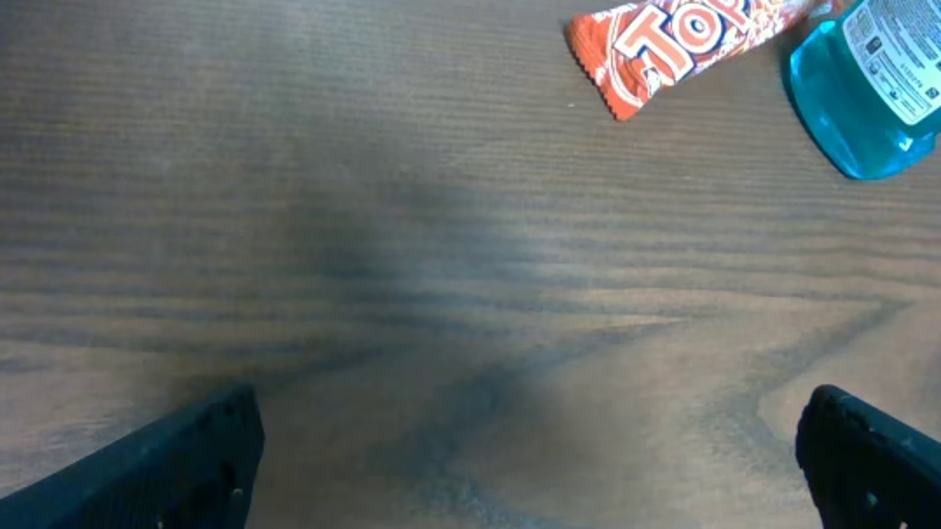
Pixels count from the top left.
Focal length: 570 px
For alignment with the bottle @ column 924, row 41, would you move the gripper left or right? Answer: Going by the photo, right.
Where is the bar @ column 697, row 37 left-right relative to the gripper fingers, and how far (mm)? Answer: From here, 80 mm to the right.
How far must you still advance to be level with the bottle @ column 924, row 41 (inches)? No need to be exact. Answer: Estimated 6 in.
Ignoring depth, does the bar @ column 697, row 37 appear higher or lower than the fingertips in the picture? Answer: The bar @ column 697, row 37 is higher in the picture.
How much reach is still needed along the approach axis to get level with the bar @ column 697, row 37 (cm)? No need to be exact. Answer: About 20 cm.
